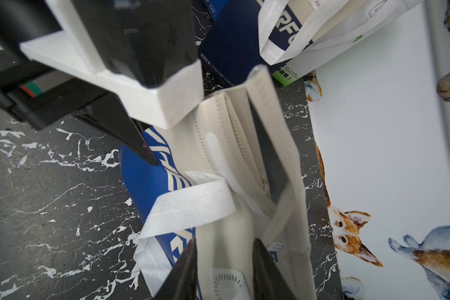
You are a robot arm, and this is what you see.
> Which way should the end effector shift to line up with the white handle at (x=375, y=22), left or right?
Right.
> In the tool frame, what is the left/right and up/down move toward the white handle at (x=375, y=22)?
Right by 0.238 m / up by 0.142 m.
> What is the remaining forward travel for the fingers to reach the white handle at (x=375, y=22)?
0.268 m.
